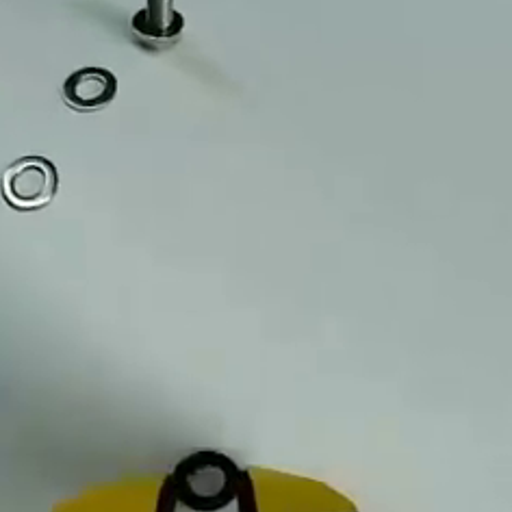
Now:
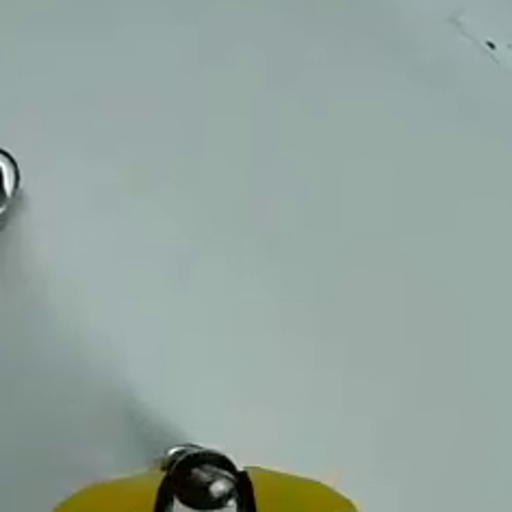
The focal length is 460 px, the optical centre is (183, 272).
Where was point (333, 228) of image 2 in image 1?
out of view
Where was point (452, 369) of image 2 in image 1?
out of view
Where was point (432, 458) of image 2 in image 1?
[392, 25]
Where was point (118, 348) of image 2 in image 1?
out of view
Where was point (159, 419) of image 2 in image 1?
[124, 8]
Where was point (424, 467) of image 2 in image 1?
[387, 30]
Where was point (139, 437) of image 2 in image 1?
[110, 22]
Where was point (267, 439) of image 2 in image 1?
[225, 7]
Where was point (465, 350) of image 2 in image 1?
out of view
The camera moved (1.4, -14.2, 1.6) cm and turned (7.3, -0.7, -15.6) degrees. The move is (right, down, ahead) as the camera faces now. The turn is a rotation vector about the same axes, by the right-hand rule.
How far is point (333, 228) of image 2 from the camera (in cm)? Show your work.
Same point in image 1: out of view, so can't triangulate
Depth by eye ≈ 19.9 cm
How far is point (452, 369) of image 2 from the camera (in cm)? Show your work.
Same point in image 1: out of view, so can't triangulate
Depth by eye ≈ 18.2 cm
